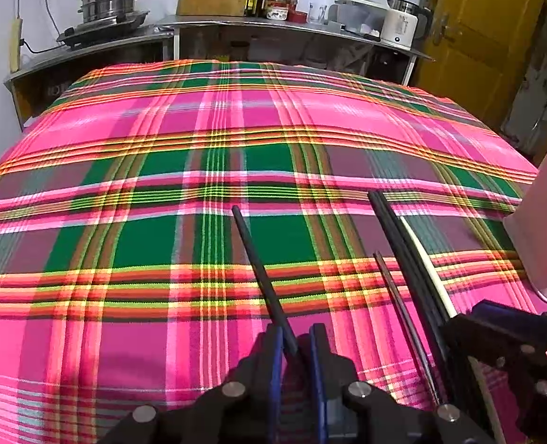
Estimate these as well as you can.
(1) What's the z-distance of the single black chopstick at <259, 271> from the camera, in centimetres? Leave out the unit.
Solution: 14.7
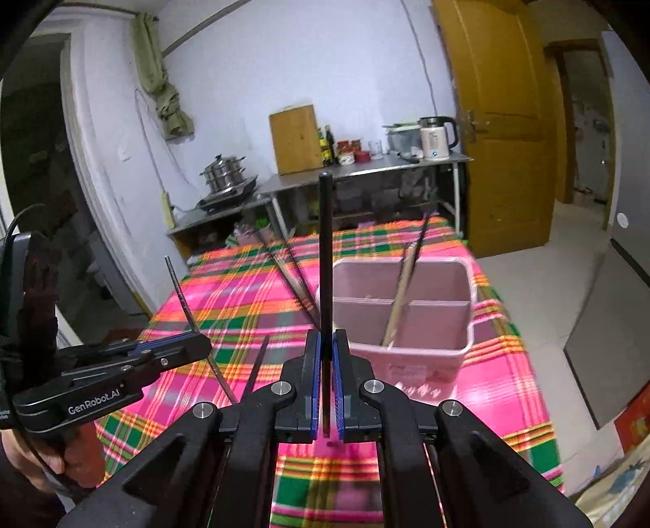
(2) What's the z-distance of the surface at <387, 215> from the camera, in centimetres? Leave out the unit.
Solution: 150.1
